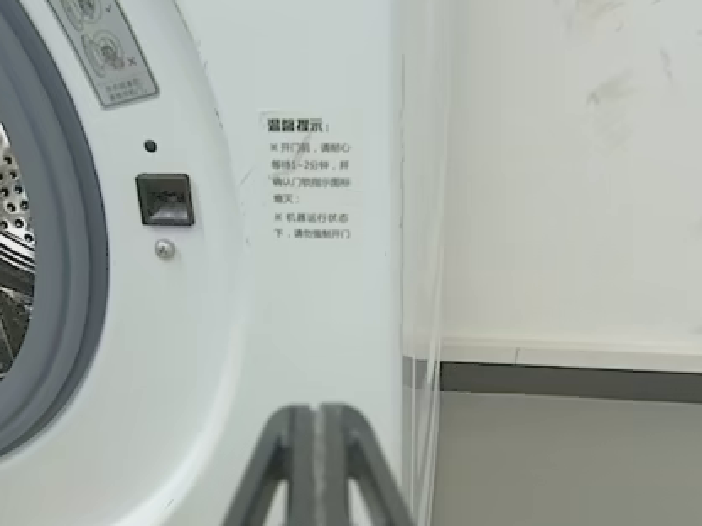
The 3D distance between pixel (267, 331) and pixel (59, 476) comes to 17.3 centimeters.
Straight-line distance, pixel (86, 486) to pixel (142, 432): 5.6 centimeters.
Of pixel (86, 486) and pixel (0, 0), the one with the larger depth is pixel (86, 486).
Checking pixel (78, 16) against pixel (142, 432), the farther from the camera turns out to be pixel (142, 432).
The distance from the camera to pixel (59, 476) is 43.2 centimeters.
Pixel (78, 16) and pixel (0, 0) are 3.2 centimeters apart.
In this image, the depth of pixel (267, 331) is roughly 34.6 centimeters.
